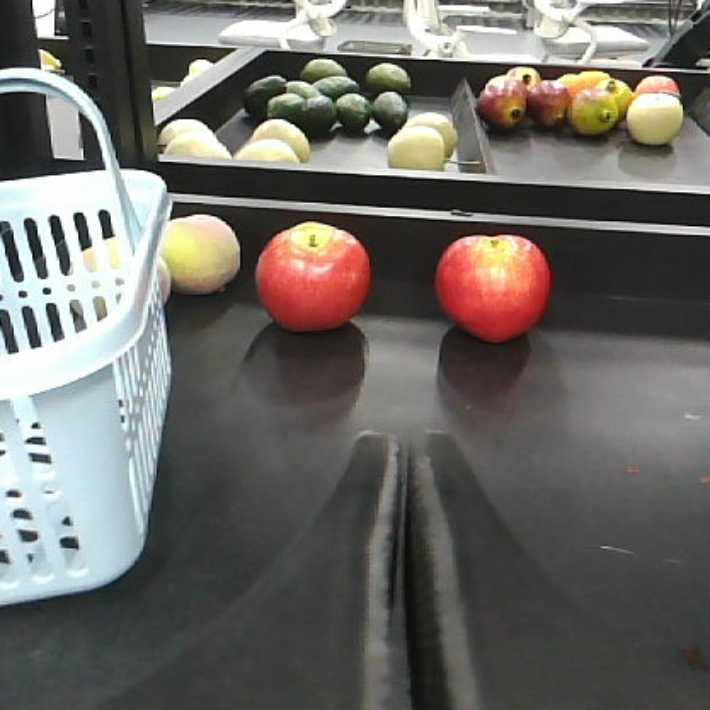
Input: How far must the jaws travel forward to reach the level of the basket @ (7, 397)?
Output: 209 millimetres
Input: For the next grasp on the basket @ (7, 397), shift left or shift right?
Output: left
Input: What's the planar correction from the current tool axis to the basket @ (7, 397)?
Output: 159 millimetres left and 96 millimetres down
